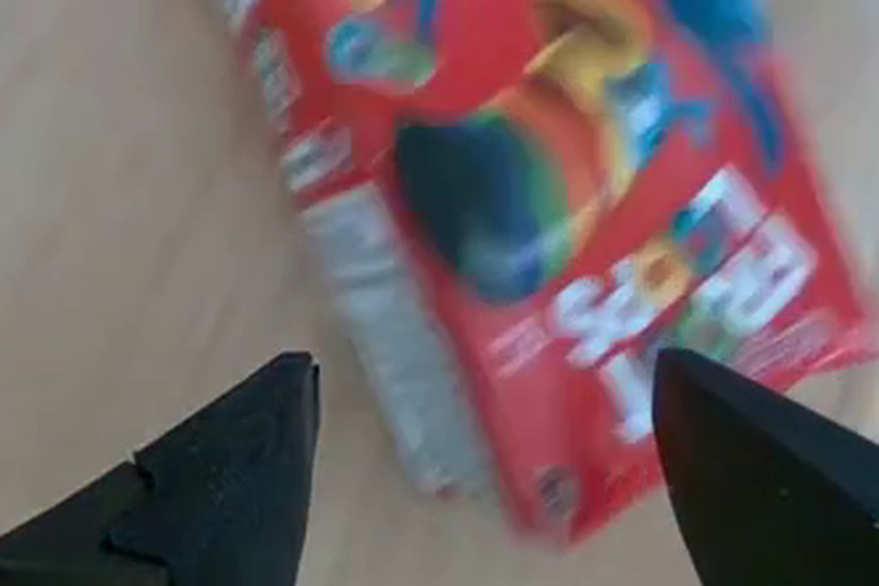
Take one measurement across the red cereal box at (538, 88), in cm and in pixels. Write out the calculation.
True size ≈ 7.9 cm
Opposite edges: (288, 190), (753, 2)
Apparent size = √((753 − 288)² + (190 − 2)²) = 502 px
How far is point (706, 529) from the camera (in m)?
0.091
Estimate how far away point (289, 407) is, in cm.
8.9
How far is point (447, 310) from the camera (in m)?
0.117
